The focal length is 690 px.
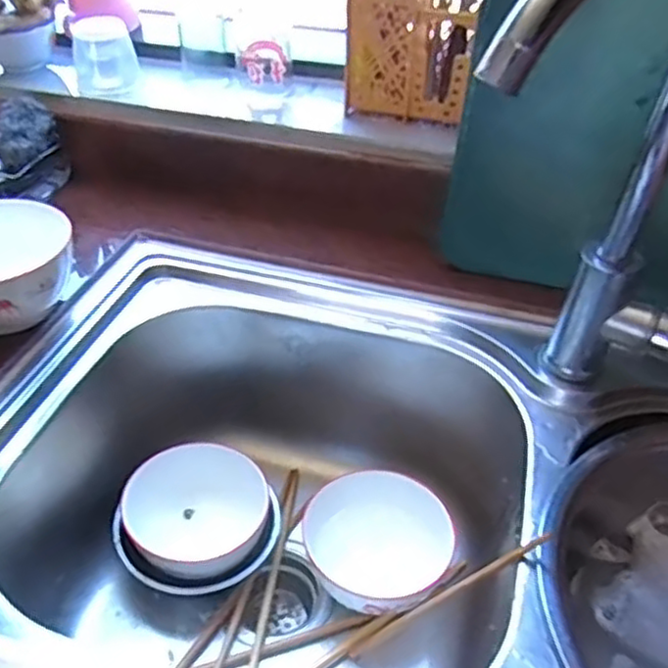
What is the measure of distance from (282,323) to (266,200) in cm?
14.1

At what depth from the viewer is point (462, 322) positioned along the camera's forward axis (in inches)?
24.19

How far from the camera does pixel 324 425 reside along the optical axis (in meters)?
0.703

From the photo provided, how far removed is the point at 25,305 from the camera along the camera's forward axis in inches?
20.76

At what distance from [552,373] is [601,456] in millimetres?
84

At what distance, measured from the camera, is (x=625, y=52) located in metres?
0.532

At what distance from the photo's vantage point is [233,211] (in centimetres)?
72.0

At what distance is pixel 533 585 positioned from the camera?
0.428 m

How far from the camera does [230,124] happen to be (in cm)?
71.9

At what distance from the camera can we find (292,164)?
27.18 inches

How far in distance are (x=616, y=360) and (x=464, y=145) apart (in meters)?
0.220

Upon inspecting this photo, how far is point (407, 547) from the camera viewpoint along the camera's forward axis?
60.4cm

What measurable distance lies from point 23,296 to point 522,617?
1.378 feet

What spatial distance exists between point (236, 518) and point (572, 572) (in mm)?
319

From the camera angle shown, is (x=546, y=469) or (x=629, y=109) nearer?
(x=546, y=469)

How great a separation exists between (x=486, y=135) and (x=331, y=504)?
34.7cm

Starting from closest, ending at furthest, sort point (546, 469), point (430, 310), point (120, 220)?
point (546, 469) → point (430, 310) → point (120, 220)

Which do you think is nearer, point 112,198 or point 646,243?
point 646,243

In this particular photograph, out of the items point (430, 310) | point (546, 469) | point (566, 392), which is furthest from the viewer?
point (430, 310)

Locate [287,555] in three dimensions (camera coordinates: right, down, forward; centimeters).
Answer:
(-4.4, 21.1, 64.6)

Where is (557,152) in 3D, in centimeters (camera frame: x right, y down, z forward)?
(18.6, -15.1, 59.3)

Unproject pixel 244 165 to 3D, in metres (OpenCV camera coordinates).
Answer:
(-0.092, -0.171, 0.707)

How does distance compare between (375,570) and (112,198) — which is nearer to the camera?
(375,570)
